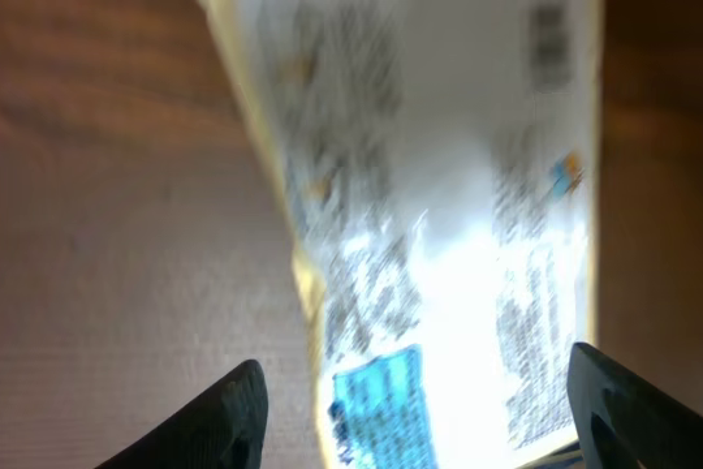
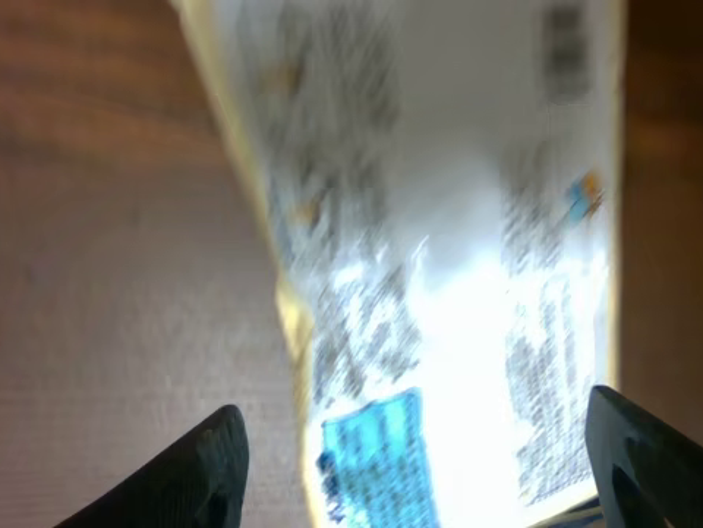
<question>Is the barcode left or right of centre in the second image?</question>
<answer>right</answer>
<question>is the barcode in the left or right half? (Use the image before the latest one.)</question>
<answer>right</answer>
